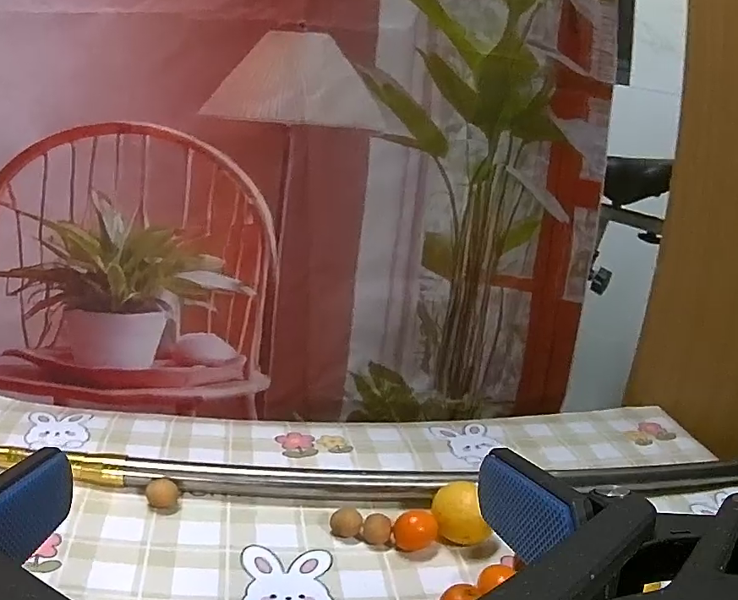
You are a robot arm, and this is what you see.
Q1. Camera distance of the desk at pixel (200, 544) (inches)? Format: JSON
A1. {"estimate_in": 20.5}

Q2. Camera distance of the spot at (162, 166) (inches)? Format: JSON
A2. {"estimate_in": 32.4}

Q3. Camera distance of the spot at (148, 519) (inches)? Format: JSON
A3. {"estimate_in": 21.4}

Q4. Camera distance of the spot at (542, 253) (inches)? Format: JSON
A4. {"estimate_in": 40.2}

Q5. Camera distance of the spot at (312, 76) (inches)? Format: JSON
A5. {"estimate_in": 32.8}

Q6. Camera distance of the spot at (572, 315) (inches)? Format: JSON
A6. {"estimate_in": 42.4}

